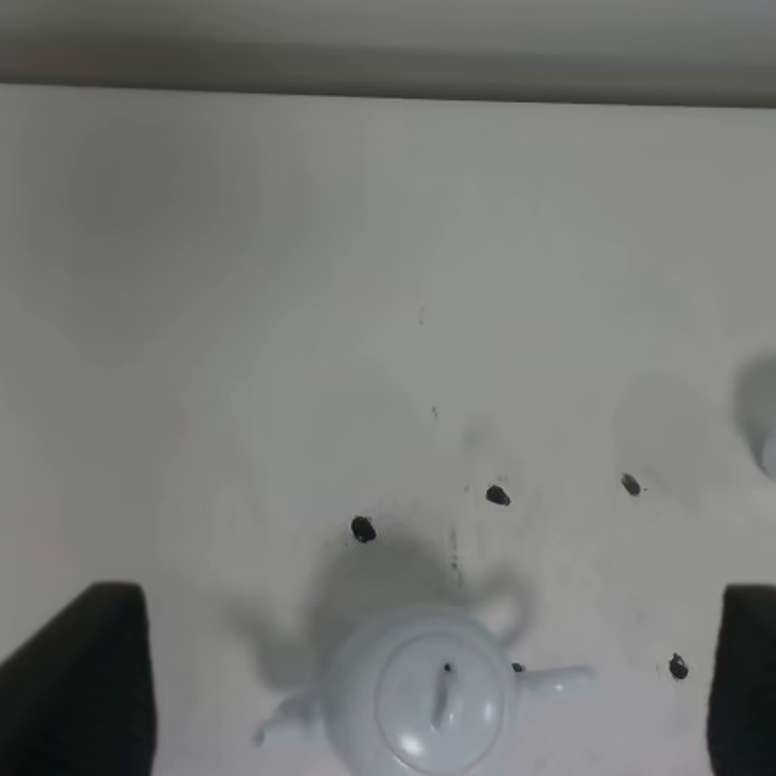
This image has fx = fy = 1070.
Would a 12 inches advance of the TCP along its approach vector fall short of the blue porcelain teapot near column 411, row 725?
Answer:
No.
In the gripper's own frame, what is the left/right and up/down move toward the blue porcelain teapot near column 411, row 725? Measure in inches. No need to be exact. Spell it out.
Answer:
Zero inches left, seven inches down.
